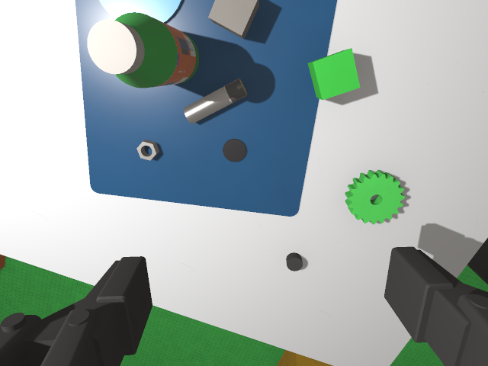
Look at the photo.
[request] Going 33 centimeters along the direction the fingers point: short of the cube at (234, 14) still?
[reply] No.
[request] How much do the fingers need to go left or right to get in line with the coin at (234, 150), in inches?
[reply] 0.4 inches to the left.
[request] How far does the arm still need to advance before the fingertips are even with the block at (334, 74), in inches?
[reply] About 7.8 inches.
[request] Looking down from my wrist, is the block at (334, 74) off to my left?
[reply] No.
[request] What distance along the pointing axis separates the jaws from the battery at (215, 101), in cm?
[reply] About 22.5 centimeters.
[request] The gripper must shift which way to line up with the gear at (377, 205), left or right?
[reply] Right.
